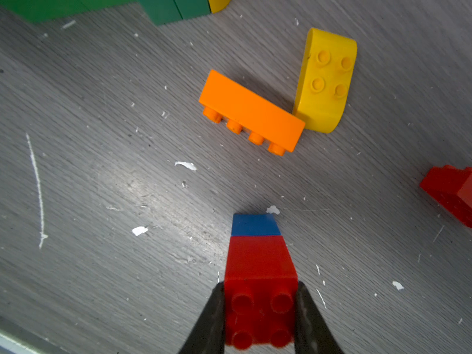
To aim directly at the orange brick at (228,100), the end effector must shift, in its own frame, up.
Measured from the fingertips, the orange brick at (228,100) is 0.097m away.
